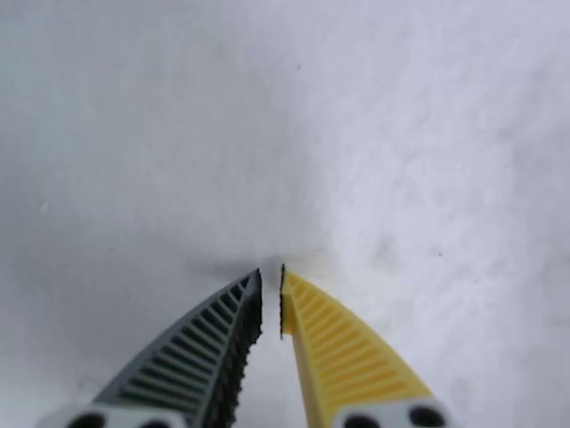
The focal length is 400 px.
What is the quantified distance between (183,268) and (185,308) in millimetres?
15

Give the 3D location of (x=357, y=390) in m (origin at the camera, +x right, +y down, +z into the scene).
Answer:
(0.015, 0.036, 0.083)

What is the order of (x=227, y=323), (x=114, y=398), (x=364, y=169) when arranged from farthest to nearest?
(x=364, y=169) → (x=227, y=323) → (x=114, y=398)

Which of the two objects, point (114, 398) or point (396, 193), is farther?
point (396, 193)

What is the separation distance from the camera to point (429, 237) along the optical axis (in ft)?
0.420

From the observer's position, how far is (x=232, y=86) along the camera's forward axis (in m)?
0.119

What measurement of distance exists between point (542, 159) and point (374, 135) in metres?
0.051

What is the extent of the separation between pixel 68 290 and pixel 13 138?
0.169 feet

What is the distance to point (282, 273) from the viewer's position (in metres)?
0.127

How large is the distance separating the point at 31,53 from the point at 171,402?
10.6 cm

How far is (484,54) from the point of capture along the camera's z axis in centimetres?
11.5

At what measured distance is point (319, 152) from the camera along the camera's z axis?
0.400 feet

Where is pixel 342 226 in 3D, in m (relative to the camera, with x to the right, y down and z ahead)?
(0.018, 0.004, 0.128)

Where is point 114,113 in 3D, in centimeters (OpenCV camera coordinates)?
(-5.1, -3.0, 12.1)

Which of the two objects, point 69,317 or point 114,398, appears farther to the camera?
point 69,317

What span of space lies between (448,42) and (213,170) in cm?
7.8

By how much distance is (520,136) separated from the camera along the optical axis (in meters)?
0.120

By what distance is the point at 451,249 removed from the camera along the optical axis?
0.129 m

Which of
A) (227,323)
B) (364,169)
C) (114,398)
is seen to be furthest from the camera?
(364,169)

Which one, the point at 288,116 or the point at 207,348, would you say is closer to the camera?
the point at 207,348

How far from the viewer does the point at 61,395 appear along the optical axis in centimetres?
14.7

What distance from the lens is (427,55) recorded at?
0.115 meters

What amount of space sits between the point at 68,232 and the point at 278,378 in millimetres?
86
